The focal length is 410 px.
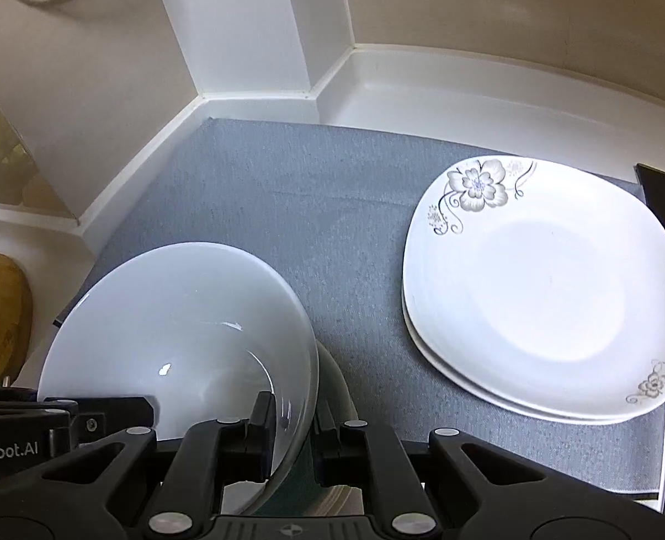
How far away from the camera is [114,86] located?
1.075ft

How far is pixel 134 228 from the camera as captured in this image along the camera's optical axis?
0.365 metres

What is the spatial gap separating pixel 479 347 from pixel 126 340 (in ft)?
0.635

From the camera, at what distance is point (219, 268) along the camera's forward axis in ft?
0.480

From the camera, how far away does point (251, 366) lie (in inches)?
6.34

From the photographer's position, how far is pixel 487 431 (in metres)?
0.218

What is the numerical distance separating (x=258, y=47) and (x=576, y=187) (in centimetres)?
32.6

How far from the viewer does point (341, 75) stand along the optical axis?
454 millimetres

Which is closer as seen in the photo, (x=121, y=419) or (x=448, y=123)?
(x=121, y=419)

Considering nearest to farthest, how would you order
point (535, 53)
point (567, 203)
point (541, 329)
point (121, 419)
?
point (121, 419), point (541, 329), point (567, 203), point (535, 53)

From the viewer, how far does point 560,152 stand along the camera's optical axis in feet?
1.231

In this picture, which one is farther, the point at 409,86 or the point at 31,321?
the point at 409,86

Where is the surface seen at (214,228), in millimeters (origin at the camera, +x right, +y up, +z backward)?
(-104, 38, -357)

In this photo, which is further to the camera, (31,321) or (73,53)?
(31,321)

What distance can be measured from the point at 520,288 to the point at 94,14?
0.417 meters

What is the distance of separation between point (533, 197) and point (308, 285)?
19.3 cm

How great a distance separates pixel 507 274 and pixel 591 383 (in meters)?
0.096

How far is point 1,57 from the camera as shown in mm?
208

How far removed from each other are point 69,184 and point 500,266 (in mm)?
360

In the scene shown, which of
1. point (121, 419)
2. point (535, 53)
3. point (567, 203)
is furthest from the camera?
point (535, 53)

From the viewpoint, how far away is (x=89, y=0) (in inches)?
10.39

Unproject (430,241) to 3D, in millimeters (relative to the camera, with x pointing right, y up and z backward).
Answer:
(66, 20, -275)

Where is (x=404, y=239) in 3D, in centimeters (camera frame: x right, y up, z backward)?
(5.6, 2.5, -32.1)
